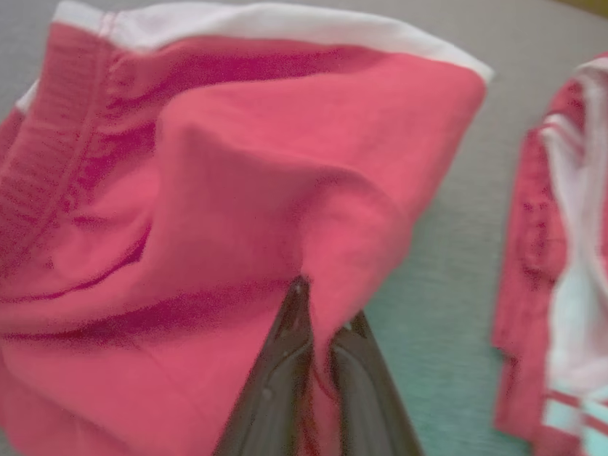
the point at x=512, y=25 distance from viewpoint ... 28.2 centimeters.
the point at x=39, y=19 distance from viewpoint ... 21.7 centimeters.
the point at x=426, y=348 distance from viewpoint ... 14.5 centimeters.
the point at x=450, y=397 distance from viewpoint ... 13.7 centimeters.
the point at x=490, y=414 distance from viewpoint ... 13.5 centimeters.
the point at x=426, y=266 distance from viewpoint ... 16.2 centimeters.
